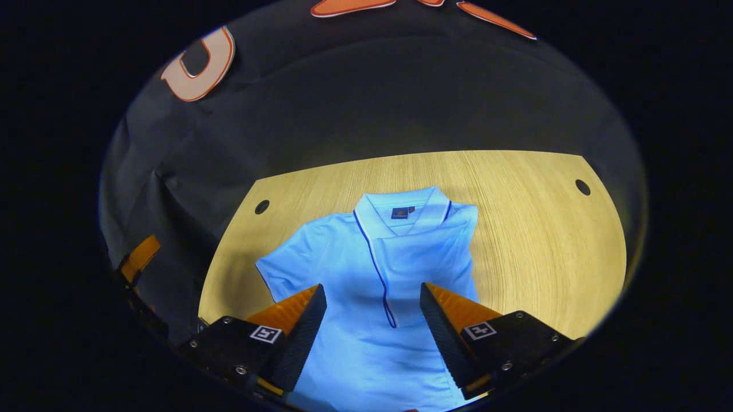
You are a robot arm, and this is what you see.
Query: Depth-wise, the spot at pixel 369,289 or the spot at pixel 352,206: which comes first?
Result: The spot at pixel 369,289.
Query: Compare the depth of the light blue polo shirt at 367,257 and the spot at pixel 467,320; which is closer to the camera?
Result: The spot at pixel 467,320.
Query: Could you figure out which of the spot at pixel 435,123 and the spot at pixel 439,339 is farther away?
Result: The spot at pixel 435,123.
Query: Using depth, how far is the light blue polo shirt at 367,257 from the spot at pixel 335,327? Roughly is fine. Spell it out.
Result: Fourteen centimetres.
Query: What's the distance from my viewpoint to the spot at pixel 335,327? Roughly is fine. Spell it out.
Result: Twenty-one centimetres.
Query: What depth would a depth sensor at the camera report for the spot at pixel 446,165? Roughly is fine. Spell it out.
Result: Forty centimetres.
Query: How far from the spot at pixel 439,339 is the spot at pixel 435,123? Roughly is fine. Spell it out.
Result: Forty-four centimetres.
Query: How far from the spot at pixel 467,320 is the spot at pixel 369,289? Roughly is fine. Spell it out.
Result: Nineteen centimetres.
